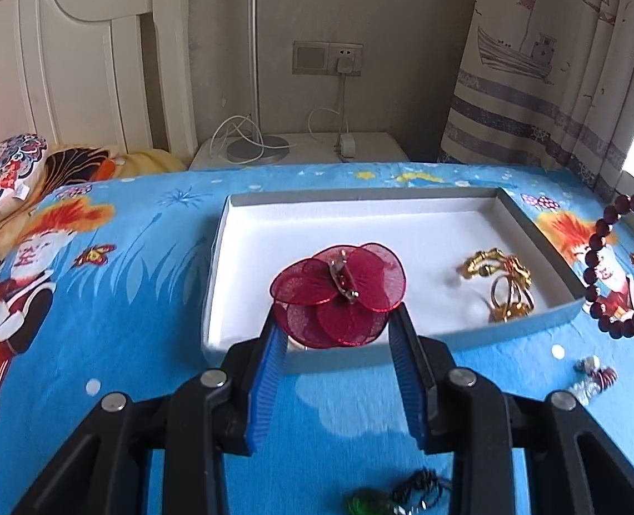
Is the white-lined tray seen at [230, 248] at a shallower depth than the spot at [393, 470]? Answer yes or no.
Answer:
No.
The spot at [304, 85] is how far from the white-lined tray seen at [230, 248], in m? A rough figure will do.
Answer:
Approximately 0.66 meters.
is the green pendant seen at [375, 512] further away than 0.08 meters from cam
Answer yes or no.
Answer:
Yes.
